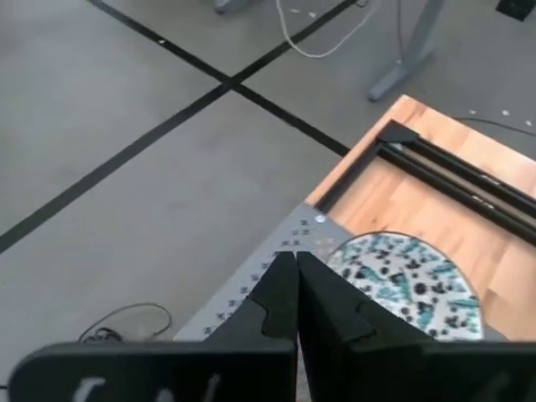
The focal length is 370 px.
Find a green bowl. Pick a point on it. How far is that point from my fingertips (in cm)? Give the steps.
Where the fingertips would meet: at (298, 272), depth ≈ 11.0 cm
Green bowl: at (410, 283), depth ≈ 29.9 cm
Ahead = object depth − fingertip depth = 29.9 − 11.0 = 18.9 cm
Right of the fingertips ≈ 10.9 cm
Down from the fingertips ≈ 4.2 cm
Total distance = √(ahead² + right² + down²) = √(18.9² + 10.9² + 4.2²) = 22.2 cm
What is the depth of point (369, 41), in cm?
234.5
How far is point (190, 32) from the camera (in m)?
2.266
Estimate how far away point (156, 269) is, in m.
1.385
